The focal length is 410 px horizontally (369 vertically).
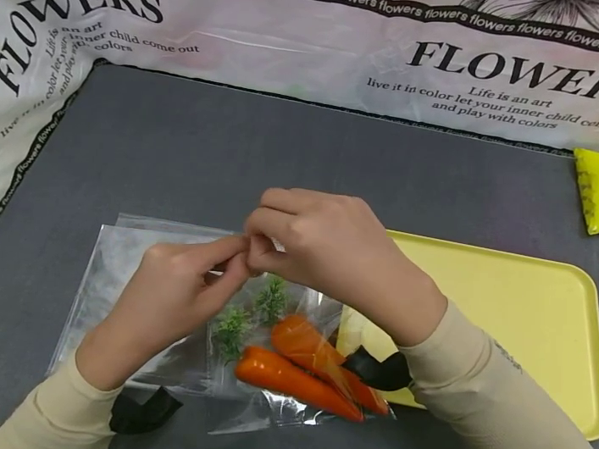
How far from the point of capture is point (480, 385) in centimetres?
28.1

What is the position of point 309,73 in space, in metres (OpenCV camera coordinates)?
(0.014, -0.240, 0.588)

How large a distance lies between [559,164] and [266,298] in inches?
19.09

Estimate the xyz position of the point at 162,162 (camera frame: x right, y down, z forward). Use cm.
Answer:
(-19.0, -9.5, 56.9)

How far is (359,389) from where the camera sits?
0.414 metres

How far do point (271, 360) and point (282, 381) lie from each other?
0.025m

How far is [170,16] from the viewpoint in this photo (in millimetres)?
533

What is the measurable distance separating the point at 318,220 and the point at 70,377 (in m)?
0.221

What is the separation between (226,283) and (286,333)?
13.7 cm

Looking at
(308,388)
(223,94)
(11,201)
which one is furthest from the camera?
(223,94)

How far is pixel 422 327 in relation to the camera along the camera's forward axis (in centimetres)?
28.4

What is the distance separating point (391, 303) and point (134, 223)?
0.370 meters

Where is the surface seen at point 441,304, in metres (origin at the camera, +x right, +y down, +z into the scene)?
(0.103, 0.065, 0.299)

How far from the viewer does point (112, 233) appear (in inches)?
20.30

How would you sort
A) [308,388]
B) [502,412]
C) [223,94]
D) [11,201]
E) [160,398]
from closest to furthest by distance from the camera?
[502,412] → [160,398] → [308,388] → [11,201] → [223,94]

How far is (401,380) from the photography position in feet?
1.135

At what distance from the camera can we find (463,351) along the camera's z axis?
284mm

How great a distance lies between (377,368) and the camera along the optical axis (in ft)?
1.138

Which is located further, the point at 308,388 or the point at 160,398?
the point at 308,388

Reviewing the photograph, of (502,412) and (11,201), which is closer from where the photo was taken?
(502,412)

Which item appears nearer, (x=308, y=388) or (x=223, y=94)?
(x=308, y=388)

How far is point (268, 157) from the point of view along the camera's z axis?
1.933ft

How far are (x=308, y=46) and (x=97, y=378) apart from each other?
19.00 inches
